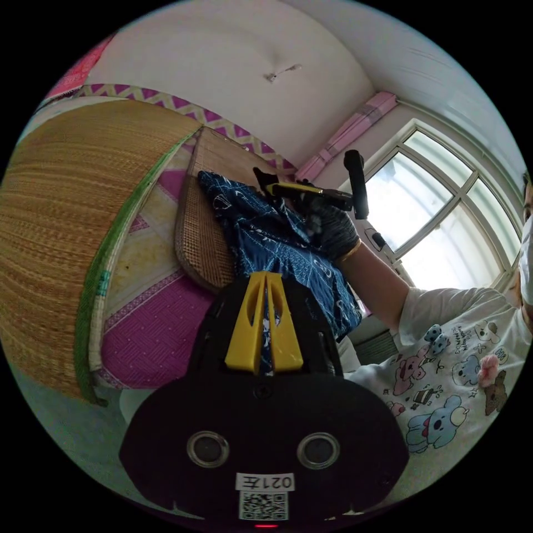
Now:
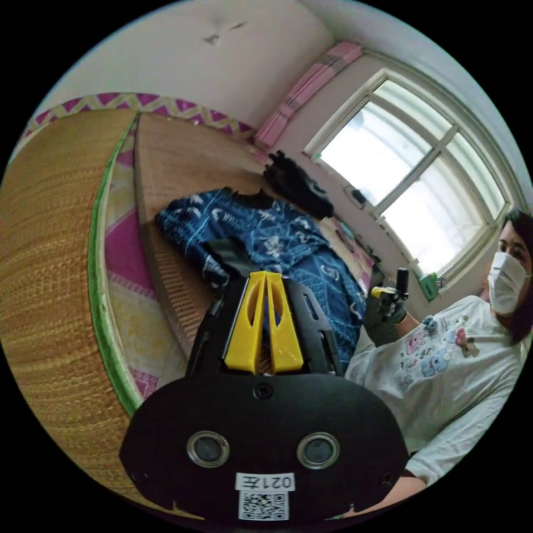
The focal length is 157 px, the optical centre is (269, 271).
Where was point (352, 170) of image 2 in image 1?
[376, 215]
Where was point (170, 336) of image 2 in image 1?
[173, 218]
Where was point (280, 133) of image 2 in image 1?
[317, 174]
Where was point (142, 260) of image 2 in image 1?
[180, 188]
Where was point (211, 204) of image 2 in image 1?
[236, 188]
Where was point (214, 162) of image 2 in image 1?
[250, 175]
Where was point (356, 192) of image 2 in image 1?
[376, 236]
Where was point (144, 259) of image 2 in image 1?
[181, 188]
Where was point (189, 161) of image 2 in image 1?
[232, 166]
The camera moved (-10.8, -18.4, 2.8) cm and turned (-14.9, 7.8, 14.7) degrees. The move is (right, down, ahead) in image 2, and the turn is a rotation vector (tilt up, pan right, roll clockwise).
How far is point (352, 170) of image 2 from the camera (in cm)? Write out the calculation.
Match in image 1: (376, 215)
Lens distortion: too large to triangulate
Estimated depth ≈ 129.8 cm
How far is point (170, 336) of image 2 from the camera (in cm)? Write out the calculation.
Match in image 1: (173, 218)
Lens distortion: too large to triangulate
Estimated depth ≈ 16.4 cm
